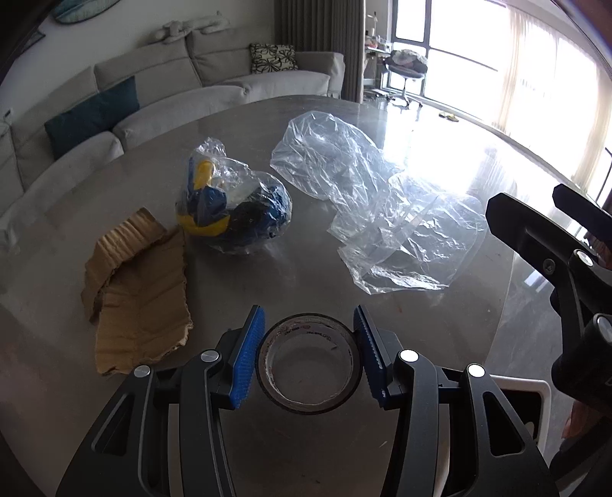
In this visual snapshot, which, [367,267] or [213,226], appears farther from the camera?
[367,267]

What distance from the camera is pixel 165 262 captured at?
16.0cm

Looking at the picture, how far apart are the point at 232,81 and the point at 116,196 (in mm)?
1369

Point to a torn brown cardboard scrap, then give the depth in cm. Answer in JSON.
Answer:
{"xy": [138, 287], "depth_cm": 15.1}

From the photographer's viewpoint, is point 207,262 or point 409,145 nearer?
point 207,262

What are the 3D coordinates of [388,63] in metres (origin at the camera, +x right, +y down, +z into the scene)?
(1.051, -2.455, 2.114)

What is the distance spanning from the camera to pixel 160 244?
0.171 metres

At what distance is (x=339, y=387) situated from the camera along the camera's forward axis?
0.383ft

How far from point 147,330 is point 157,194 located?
19.3 cm

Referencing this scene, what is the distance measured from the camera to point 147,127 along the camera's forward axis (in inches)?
30.61

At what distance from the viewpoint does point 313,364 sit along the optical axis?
0.126 m

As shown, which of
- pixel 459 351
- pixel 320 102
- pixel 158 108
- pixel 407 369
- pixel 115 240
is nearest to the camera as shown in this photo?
pixel 407 369

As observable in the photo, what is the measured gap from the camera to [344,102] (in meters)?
0.547

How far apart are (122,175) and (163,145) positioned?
0.113 meters

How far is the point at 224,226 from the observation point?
0.141 meters

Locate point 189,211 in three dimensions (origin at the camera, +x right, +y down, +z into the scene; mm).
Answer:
(-89, -34, 163)

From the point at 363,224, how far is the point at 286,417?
13.9 centimetres

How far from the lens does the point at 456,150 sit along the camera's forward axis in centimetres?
35.6

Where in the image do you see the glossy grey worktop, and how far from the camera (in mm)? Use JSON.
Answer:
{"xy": [255, 127], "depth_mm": 387}
